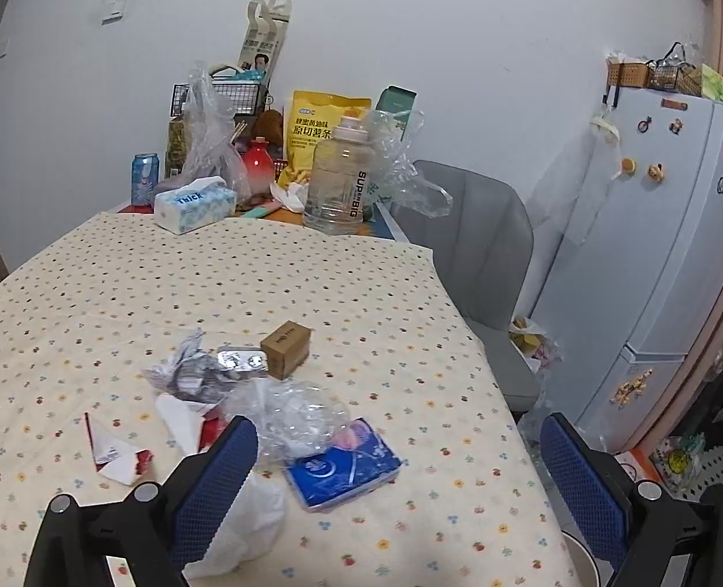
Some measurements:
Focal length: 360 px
Is it the case that the spot at column 596, row 337 is closer to the camera than the spot at column 240, row 287? Reply YES or NO.
NO

Distance from camera to the spot at column 482, row 575: does it exceed 100 millimeters? Reply YES or NO.
YES

Checking: how far is the spot at column 118, row 260 from my camera right now, in millimeters?
approx. 433 millimeters

Tell me the distance between the spot at column 454, row 437 and the spot at column 660, row 471. [millimeters]
approx. 1652 millimeters

In terms of depth, which comes first from the camera: the spot at column 660, row 471 or the spot at column 454, row 437?
the spot at column 454, row 437

The spot at column 102, row 392 — depth, in millimeters?
approx. 237 millimeters

